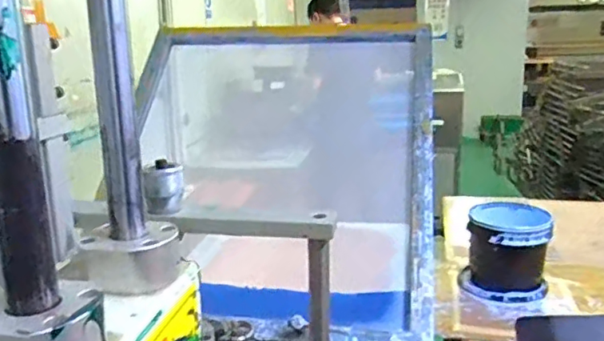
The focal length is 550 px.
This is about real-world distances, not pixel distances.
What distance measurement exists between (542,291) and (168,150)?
182.4cm

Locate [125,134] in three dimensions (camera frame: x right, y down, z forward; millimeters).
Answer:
(-94, -19, 294)

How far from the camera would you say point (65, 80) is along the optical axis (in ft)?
6.234

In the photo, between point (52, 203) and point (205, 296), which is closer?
point (52, 203)

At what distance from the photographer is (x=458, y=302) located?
4.491 ft

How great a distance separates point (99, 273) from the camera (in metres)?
0.289

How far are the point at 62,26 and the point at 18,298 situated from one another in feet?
6.065

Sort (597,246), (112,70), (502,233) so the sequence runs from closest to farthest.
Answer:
1. (112,70)
2. (502,233)
3. (597,246)

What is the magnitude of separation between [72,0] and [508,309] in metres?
1.646

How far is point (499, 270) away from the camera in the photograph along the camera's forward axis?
4.675 feet

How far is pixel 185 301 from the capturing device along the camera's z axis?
0.316 m

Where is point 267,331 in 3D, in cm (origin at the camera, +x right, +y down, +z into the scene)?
(-6.7, 31.1, 106.3)

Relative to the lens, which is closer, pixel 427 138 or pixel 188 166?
pixel 427 138

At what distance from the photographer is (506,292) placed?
4.414ft

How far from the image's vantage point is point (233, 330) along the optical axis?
0.991 meters

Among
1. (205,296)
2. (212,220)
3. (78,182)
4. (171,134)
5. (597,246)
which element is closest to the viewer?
(212,220)

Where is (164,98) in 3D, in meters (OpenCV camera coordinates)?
(-0.666, -0.351, 2.677)

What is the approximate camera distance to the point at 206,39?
1.689m

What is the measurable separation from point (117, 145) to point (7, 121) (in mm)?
89

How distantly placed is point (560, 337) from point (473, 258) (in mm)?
1290

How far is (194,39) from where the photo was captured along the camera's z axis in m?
1.662

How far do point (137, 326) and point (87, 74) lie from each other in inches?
72.10

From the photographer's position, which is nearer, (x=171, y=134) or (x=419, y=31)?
(x=419, y=31)
